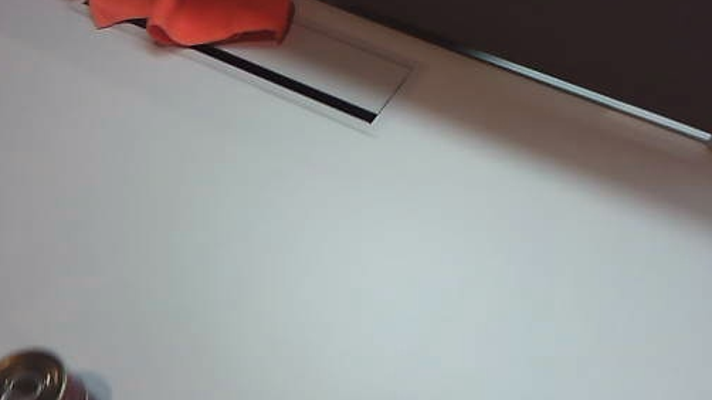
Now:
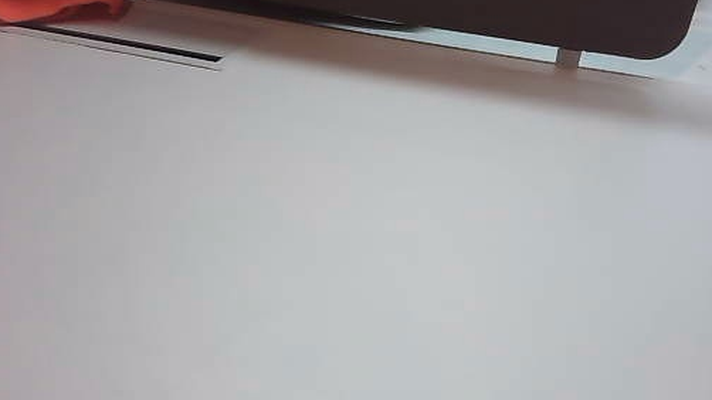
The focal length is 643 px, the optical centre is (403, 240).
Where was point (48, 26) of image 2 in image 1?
[218, 48]
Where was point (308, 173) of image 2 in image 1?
[442, 310]
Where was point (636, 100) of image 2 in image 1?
out of view
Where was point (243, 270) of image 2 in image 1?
out of view
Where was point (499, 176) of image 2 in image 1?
[614, 333]
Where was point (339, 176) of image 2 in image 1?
[469, 316]
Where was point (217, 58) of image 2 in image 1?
[373, 117]
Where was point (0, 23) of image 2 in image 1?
[177, 46]
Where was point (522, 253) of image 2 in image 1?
out of view
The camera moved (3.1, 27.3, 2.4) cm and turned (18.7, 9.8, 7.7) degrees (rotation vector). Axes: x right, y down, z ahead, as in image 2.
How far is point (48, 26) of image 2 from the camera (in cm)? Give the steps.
Same point in image 1: (218, 48)
Lens distortion: small
Without the rotation = (218, 48) rotated by (-18.7, -9.8, -7.7) degrees = (89, 292)
Parallax in y = 292 - 26 = 266 px
Pixels from centre = 292 - 240 = 52 px
Depth = (focal length × move down - pixels from centre × move ahead) / parallax = (643 × 27.3 - 52 × 2.4) / 266 = (17553.9 - 124.8) / 266 = 17429.1 / 266 = 65.5 cm
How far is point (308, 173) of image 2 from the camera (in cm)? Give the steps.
Same point in image 1: (442, 310)
Lens distortion: small
Without the rotation = (442, 310) rotated by (-18.7, -9.8, -7.7) degrees = (355, 540)
Parallax in y = 540 - 173 = 367 px
Pixels from centre = 540 - 240 = 300 px
Depth = (focal length × move down - pixels from centre × move ahead) / parallax = (643 × 27.3 - 300 × 2.4) / 367 = (17553.9 - 720) / 367 = 16833.9 / 367 = 45.9 cm
